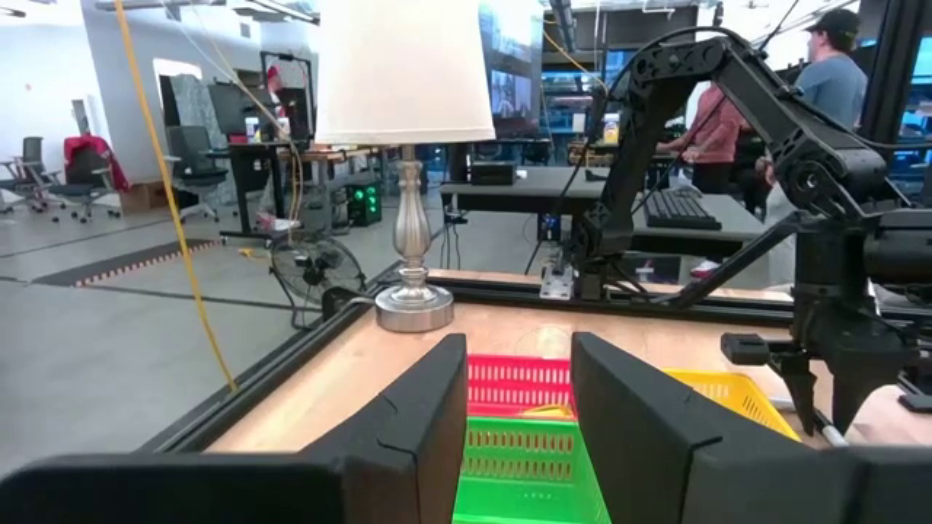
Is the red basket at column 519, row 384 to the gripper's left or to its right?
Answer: Right
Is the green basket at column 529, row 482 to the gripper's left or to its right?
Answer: Right
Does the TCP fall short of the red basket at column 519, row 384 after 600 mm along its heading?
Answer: No
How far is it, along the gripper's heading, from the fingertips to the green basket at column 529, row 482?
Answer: Approximately 22.5 cm
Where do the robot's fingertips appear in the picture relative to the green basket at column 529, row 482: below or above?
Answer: Above
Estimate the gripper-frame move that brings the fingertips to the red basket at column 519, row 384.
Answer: Right: 4.4 cm / down: 25.3 cm / forward: 36.1 cm
